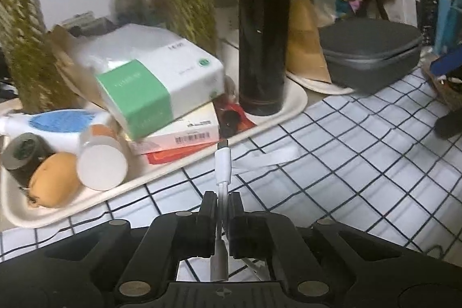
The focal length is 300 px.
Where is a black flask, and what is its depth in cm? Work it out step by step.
Position in the image: (264, 22)
Opposite edges: (238, 22), (288, 22)
Span in pixels = 288 - 238 = 50 px
Real span: about 6.0 cm
Distance = focal length * real span / span in pixels = 300 * 6.0 / 50 = 36.0 cm
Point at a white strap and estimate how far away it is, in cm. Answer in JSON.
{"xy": [266, 158], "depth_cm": 34.1}
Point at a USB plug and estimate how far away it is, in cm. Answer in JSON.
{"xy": [223, 162], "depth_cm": 14.8}
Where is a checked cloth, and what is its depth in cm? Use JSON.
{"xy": [368, 168], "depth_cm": 32.1}
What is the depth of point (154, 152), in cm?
35.0
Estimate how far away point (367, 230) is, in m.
0.258
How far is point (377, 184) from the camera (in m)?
0.301
